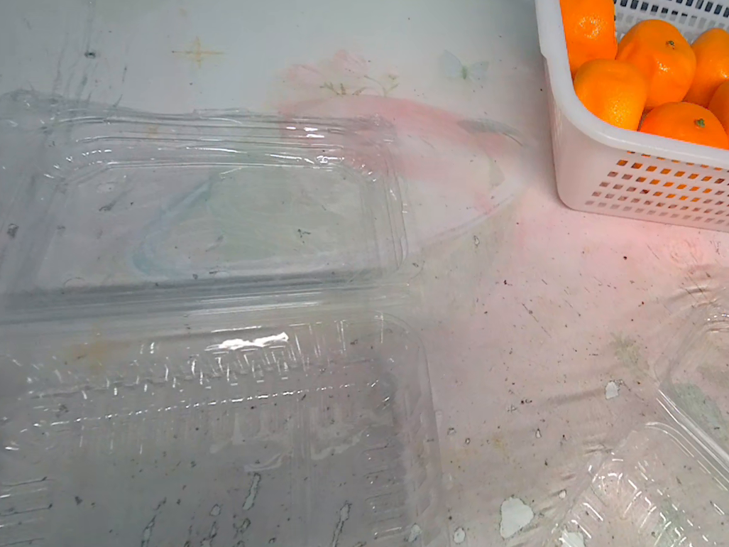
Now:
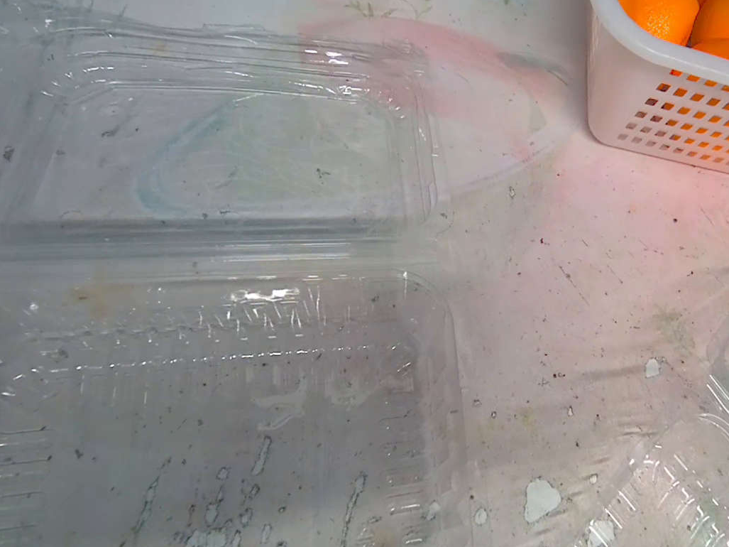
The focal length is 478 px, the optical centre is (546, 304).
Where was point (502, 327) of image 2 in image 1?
[472, 361]
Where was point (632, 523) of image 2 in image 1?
[600, 533]
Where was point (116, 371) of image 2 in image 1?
[114, 421]
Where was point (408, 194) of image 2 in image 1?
[382, 247]
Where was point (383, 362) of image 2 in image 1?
[363, 399]
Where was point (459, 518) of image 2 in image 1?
[439, 538]
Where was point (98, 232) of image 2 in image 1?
[96, 296]
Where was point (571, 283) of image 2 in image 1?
[533, 318]
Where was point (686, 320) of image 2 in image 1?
[639, 345]
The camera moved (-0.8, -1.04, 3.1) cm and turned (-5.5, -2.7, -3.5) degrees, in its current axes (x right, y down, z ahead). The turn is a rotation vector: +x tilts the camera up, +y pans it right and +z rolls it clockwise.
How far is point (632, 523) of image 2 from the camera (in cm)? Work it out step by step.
In image 1: (600, 533)
Lens distortion: small, but non-square pixels can throw off triangulation
Depth by eye ≈ 25.6 cm
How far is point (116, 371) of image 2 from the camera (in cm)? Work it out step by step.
In image 1: (114, 421)
Lens distortion: small, but non-square pixels can throw off triangulation
Depth by eye ≈ 21.6 cm
